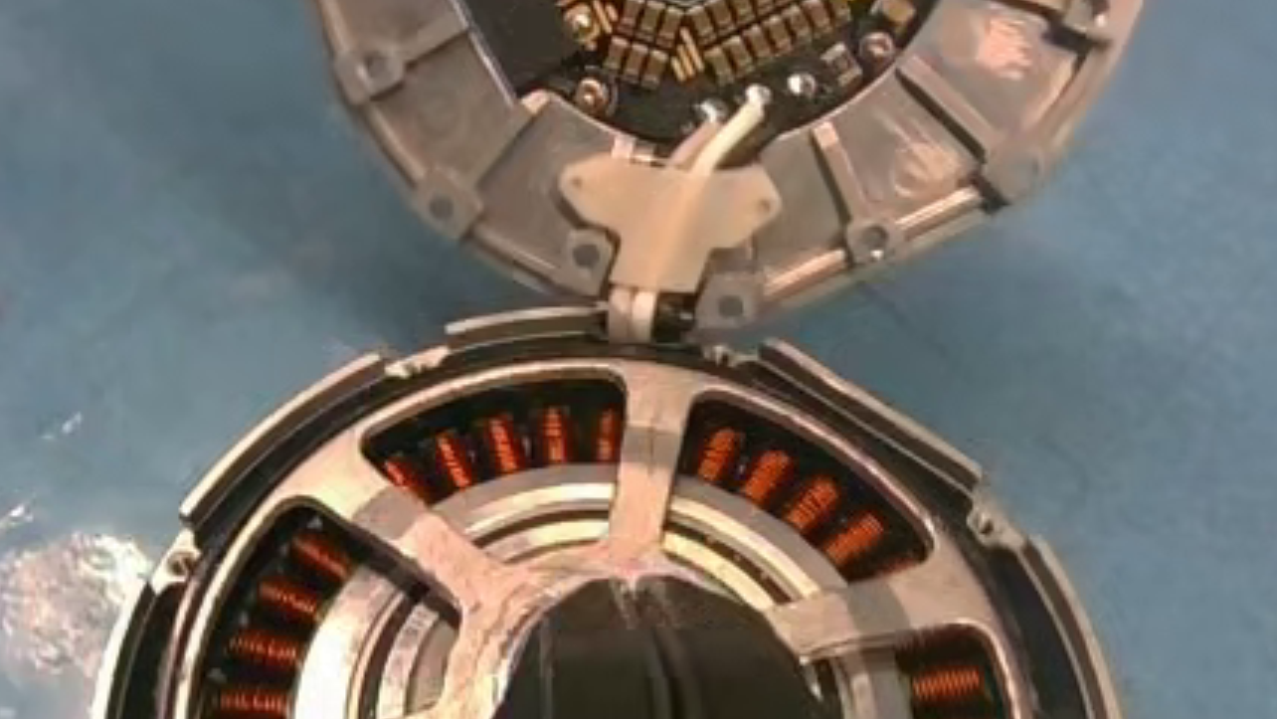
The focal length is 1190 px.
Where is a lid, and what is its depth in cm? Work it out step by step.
Position in the image: (696, 40)
Endpoints: (332, 55), (1114, 55)
Size in the image = 1114 - 332 = 782 px
Physical size ≈ 8.6 cm
Distance from the camera = focal length × physical size / size in the image = 1190 × 8.6 / 782 = 13.1 cm
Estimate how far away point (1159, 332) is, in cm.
17.8
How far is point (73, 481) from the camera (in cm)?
16.4
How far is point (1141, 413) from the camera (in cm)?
17.0
